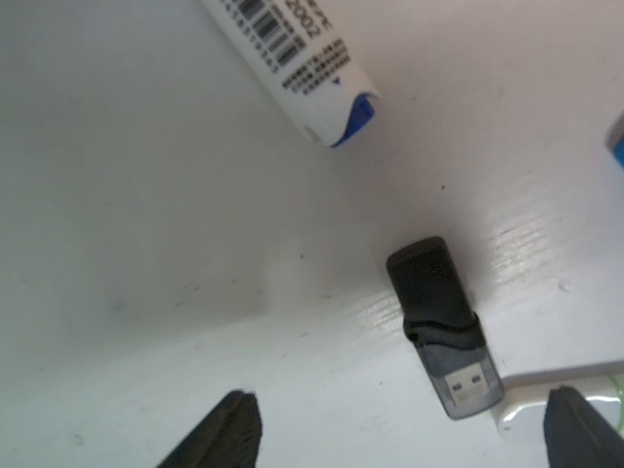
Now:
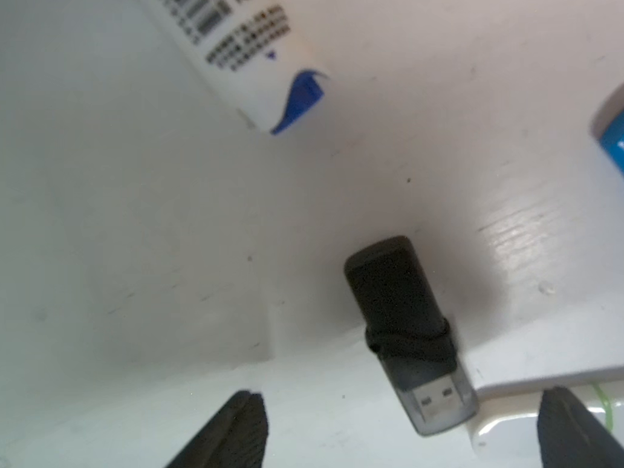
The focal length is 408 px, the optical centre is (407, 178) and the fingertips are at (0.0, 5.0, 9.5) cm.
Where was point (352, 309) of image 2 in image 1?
[391, 302]
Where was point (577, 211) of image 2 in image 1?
[593, 215]
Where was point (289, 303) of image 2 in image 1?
[336, 297]
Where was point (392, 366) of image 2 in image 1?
[427, 353]
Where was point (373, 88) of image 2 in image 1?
[414, 106]
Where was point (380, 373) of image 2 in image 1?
[415, 360]
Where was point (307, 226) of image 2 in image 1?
[354, 227]
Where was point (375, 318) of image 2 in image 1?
[412, 311]
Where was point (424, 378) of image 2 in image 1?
[455, 366]
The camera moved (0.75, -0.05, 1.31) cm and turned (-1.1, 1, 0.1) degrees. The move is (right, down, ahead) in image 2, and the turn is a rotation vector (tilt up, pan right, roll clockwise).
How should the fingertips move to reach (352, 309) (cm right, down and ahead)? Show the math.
In image 1: (391, 302)
Lens distortion: small
Without the rotation = (391, 302) rotated by (1.1, -1, -0.1) degrees = (384, 294)
Parallax in x = 384 - 352 = 32 px
Pixels from centre = 384 - 407 = -23 px
Depth = (focal length · move right - pixels from centre · move ahead) / parallax = (408 · 0.75 - (-23) · 1.31) / 32 = (306 - (-30.13)) / 32 = 336.13 / 32 = 10.5 cm
Right of the camera ≈ -1.4 cm
Down from the camera ≈ 3.2 cm
Offset = (right, down, depth) - fingertips = (-1.4, 3.2, 10.5) - (0.0, 5.0, 9.5) = (-1.4, -1.8, 1.0) cm
Between the fingers? no
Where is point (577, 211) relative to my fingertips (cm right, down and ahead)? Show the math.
In image 1: (593, 215)
Lens distortion: small
Without the rotation = (593, 215) rotated by (1.1, -1, -0.1) degrees = (584, 207)
Parallax in x = 584 - 577 = 7 px, too small to triangulate
Depth by eye ≈ 10.4 cm
Right of the camera = (x - centre x) · depth / focal length = (577 - 407) · 10.4 / 408 = 4.3 cm
Down from the camera = (y - centre y) · depth / focal length = (211 - 178) · 10.4 / 408 = 0.8 cm
Offset = (right, down, depth) - fingertips = (4.3, 0.8, 10.4) - (0.0, 5.0, 9.5) = (4.3, -4.2, 0.9) cm
Between the fingers? no
